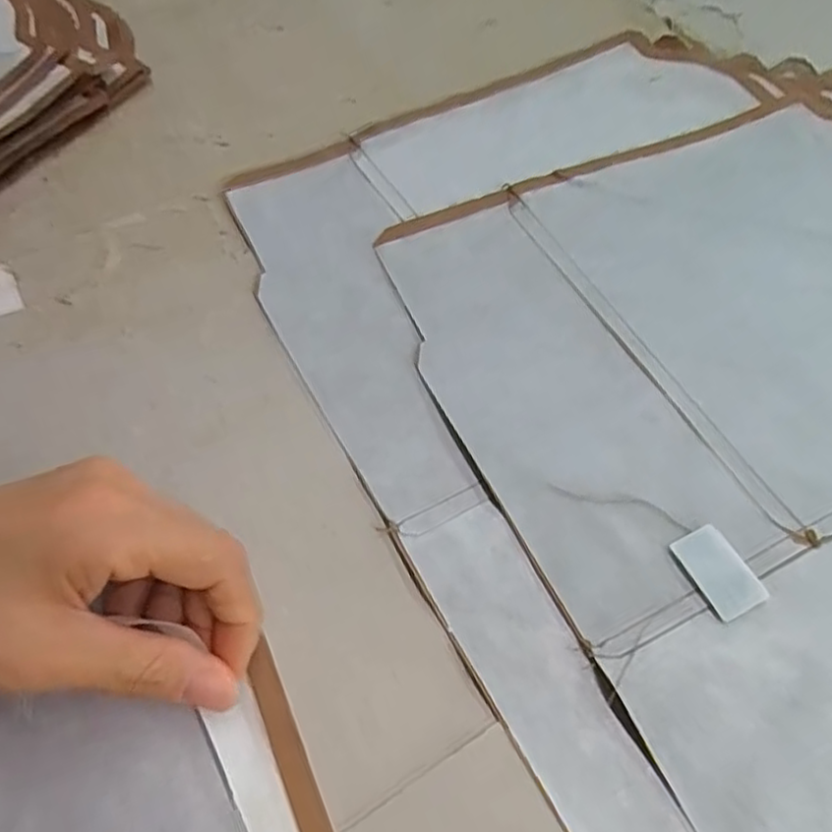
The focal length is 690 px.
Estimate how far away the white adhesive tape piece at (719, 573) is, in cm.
24.8
